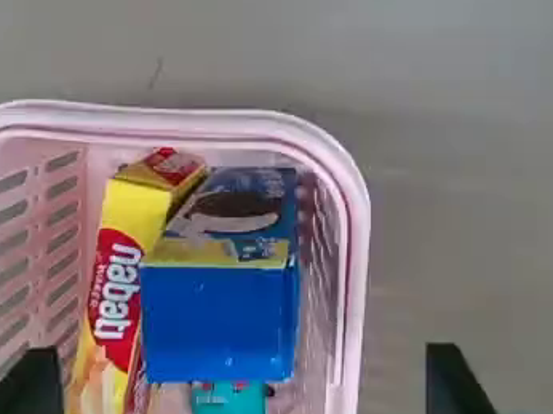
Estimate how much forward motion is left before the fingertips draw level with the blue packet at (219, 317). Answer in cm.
The blue packet at (219, 317) is 9.2 centimeters ahead.
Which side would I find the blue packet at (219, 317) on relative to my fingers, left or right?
I'd say left.
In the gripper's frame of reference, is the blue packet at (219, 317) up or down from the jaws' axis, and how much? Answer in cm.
It's 3.2 centimeters down.
